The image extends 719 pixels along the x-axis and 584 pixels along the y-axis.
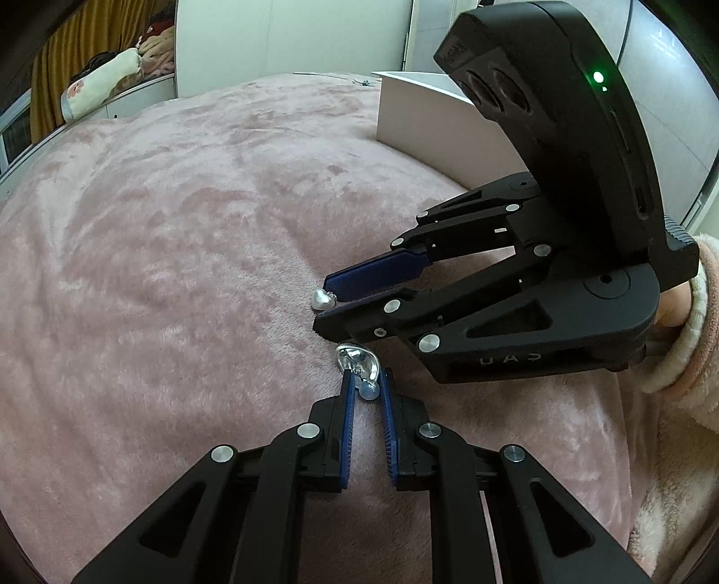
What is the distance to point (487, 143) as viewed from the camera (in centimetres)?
21.0

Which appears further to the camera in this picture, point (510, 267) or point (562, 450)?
point (562, 450)

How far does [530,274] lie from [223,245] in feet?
0.492

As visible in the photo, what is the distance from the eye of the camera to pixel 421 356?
0.085 metres

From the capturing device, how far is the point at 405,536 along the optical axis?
0.076 metres

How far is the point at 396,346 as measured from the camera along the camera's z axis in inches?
5.29

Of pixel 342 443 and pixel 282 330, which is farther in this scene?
pixel 282 330

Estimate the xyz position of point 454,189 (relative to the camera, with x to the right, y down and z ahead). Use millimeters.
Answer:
(92, -119, 244)

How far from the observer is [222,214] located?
15.6 centimetres

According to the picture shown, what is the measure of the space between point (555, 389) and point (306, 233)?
18.5 centimetres

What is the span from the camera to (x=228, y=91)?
402 mm

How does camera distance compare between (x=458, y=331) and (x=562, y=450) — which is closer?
(x=458, y=331)

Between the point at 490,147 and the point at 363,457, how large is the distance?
0.891ft

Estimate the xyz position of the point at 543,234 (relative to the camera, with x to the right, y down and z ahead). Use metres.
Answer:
(0.067, -0.028, 0.083)

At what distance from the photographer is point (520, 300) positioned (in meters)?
0.074

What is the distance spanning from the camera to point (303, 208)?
0.590 ft

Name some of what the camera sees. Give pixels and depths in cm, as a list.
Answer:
- pink blanket (180,252): 12.7 cm

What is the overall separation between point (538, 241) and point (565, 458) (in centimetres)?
12.6
